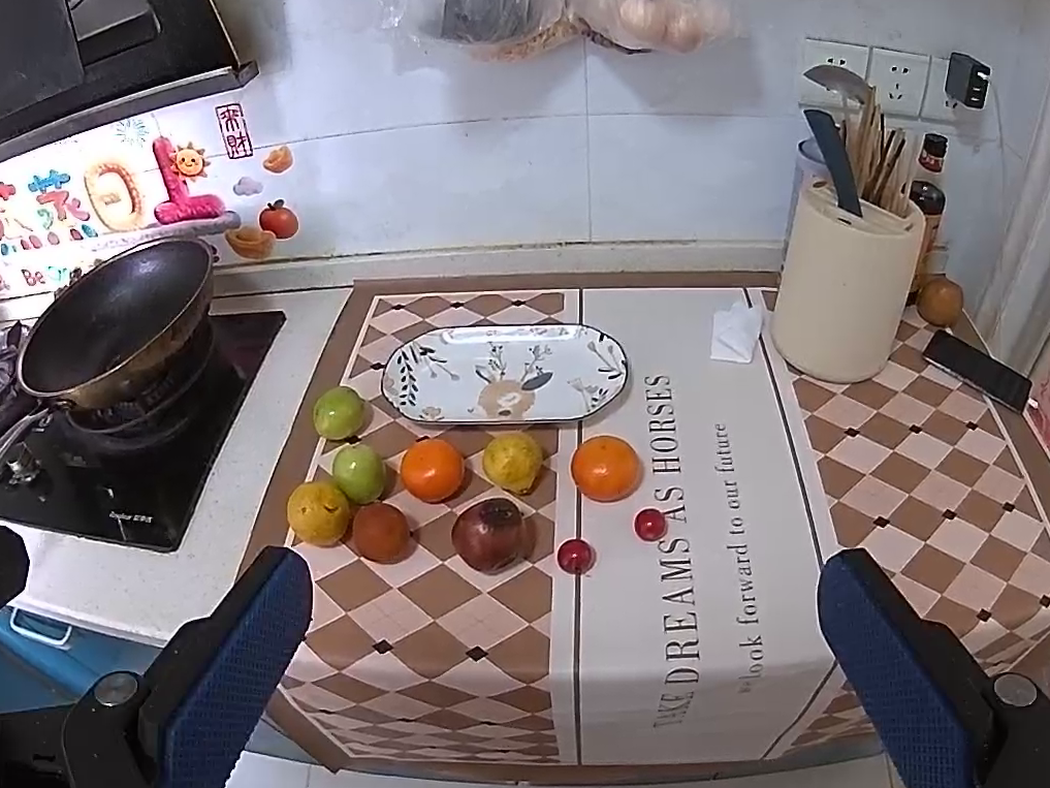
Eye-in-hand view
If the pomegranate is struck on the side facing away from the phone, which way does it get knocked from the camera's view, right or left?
right
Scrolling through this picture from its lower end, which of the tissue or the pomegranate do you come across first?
the pomegranate
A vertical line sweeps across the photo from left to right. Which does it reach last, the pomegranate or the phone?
the phone
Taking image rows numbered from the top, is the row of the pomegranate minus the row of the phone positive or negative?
positive
